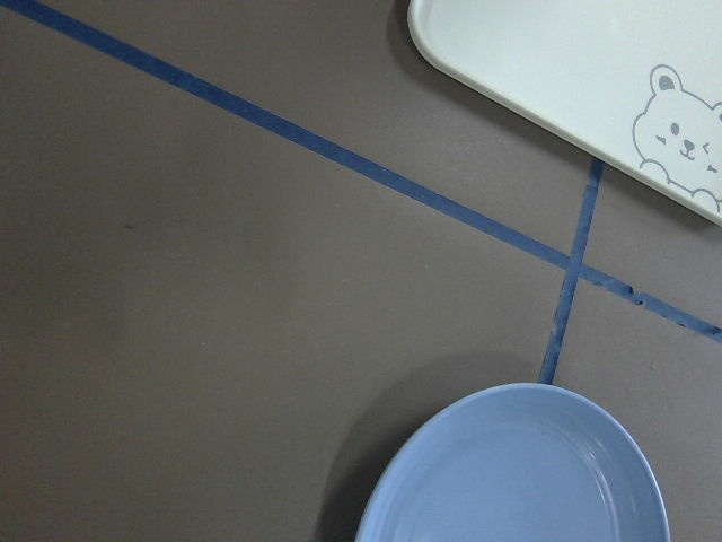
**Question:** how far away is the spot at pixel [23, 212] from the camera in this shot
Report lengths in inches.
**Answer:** 9.6 inches

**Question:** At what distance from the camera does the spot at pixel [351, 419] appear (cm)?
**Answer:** 28.4 centimetres

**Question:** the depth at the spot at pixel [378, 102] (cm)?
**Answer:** 31.0 centimetres

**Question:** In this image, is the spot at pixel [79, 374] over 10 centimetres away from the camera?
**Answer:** yes

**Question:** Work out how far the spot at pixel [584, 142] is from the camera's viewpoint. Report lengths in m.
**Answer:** 0.344 metres

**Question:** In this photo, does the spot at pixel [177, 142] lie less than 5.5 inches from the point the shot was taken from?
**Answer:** no

